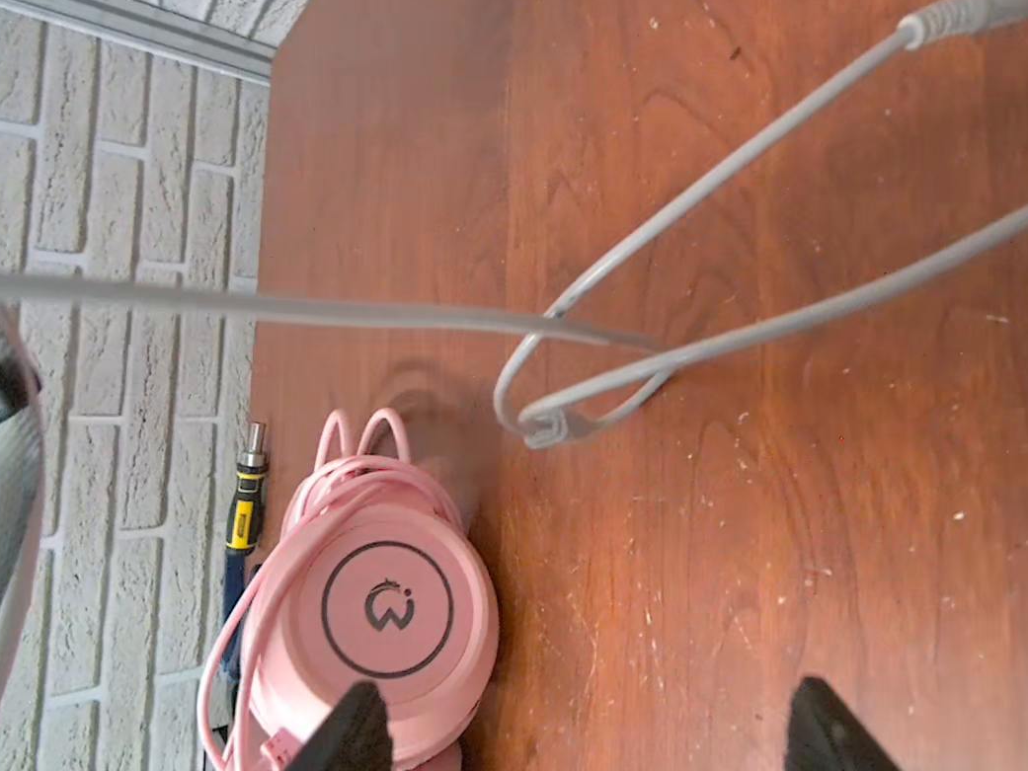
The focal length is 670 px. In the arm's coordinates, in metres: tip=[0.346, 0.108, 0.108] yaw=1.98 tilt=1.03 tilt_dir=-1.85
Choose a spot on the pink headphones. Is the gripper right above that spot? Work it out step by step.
Pink headphones: pixel (369, 601)
Where the gripper would land: (919, 592)
Gap right in the picture: about -0.189 m
Gap up in the picture: about -0.028 m
Picture right, in the arm's axes = (cos(yaw), sin(yaw)) = (cos(1.98), sin(1.98)) = (-0.398, 0.917)
Picture up, in the arm's axes = (-sin(yaw), cos(yaw)) = (-0.917, -0.398)
Move = gap right * picture right + gap up * picture up = -0.189 * (-0.398, 0.917) + (-0.028) * (-0.917, -0.398) = (0.101, -0.162) m
New position = tip + move = (0.346, 0.108) + (0.101, -0.162) = (0.447, -0.054) m
Distance to move = sqrt(0.101^2 + (-0.162)^2) = 0.191 m
Lined up (within 0.02 m)? 0.191 >= 0.02, so no
